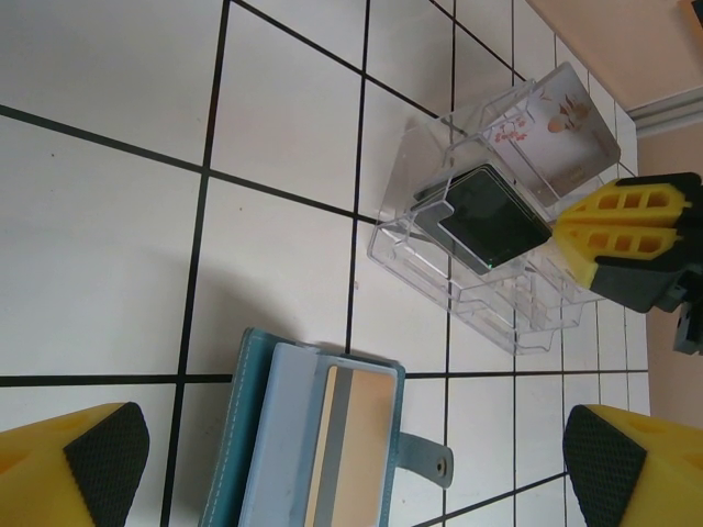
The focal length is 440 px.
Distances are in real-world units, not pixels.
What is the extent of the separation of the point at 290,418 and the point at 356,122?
188 millimetres

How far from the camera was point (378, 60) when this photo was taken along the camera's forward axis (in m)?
0.304

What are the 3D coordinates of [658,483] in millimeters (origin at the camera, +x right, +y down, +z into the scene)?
(48, 34, 67)

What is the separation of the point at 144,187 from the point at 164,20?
3.29 inches

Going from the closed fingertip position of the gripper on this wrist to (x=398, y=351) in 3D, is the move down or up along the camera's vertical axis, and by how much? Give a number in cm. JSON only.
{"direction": "down", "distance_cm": 2.4}

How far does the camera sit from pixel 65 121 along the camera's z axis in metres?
0.176

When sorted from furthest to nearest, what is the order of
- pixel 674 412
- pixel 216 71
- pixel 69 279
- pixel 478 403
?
pixel 674 412
pixel 478 403
pixel 216 71
pixel 69 279

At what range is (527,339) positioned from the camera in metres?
0.408

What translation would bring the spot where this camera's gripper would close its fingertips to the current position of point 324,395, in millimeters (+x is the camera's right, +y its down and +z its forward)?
(-15, 36, 141)

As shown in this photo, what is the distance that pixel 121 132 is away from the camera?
0.622ft

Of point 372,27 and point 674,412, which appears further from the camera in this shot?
point 674,412

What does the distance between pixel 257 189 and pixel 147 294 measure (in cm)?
7.9

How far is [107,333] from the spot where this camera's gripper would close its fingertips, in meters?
0.134

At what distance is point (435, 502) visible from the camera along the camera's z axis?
30.4cm

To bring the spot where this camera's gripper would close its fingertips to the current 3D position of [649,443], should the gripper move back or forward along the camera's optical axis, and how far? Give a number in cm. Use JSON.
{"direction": "back", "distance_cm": 2.2}

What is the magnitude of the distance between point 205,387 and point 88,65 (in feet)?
0.494

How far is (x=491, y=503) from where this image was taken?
1.143 ft

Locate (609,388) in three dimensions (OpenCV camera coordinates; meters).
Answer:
(0.321, 0.151, 0.533)

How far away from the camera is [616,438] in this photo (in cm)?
7.6

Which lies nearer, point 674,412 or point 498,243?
point 498,243

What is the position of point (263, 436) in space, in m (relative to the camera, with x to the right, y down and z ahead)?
(-0.034, 0.067, 0.170)

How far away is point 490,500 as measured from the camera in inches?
13.69

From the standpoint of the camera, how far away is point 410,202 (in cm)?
28.0

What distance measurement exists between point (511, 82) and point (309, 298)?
12.93 inches

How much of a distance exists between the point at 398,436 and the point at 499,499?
14.8 centimetres

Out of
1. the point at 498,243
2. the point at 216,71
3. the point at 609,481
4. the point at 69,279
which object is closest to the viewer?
the point at 609,481

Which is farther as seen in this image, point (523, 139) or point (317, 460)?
point (523, 139)
